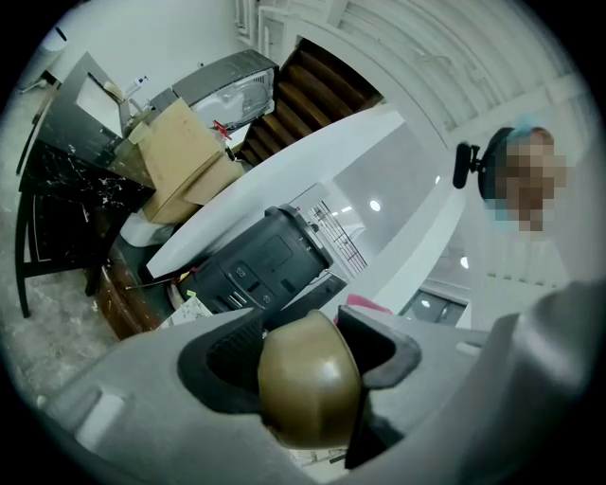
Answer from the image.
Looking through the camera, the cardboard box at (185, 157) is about 18.2 in away.
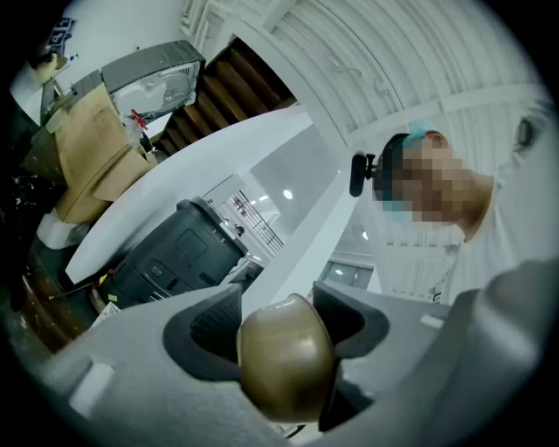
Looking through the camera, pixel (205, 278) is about 28.6 in away.
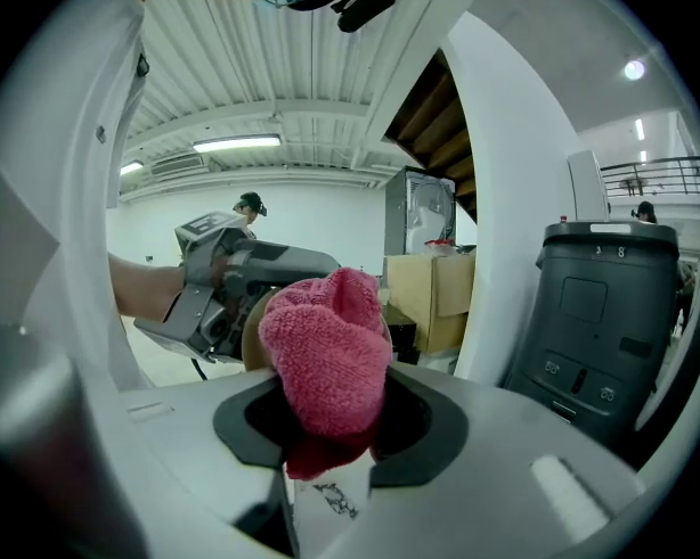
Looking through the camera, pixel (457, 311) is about 27.6 in away.
